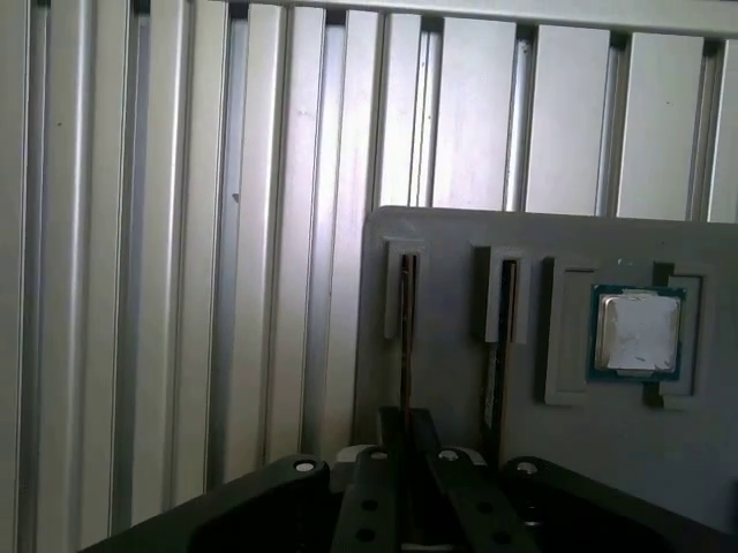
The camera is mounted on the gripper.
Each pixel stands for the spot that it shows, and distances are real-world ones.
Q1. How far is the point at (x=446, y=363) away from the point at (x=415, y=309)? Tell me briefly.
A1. Around 2.8 centimetres.

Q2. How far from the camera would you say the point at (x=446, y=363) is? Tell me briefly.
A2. Around 18.5 centimetres.

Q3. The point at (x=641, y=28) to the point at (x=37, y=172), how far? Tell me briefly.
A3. roughly 25.7 centimetres

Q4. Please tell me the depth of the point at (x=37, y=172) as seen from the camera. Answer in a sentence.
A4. I'd estimate 18.6 centimetres.

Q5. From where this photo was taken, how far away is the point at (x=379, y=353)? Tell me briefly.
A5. Roughly 18.6 centimetres.

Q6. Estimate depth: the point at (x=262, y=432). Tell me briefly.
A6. 19.3 centimetres or so.

